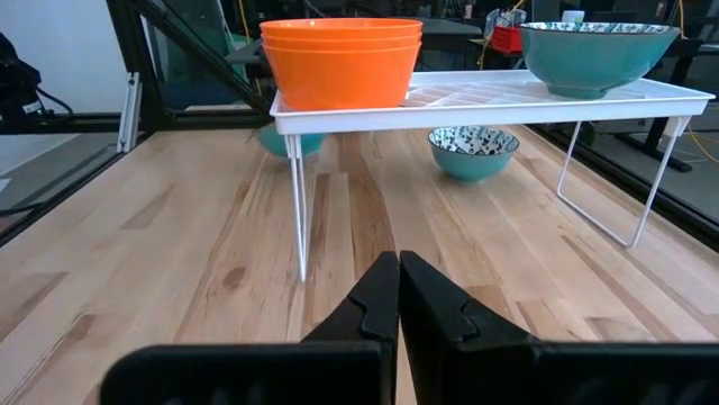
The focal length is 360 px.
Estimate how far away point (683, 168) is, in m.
2.568
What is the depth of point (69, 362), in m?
0.254
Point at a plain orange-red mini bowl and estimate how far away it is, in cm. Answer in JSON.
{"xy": [371, 44], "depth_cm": 25.4}
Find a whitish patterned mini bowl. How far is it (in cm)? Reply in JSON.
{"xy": [461, 156], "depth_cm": 46.1}
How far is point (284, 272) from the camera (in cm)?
34.0
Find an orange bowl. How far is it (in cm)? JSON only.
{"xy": [328, 79], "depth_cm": 26.4}
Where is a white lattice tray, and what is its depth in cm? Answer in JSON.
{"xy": [500, 106], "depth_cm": 27.2}
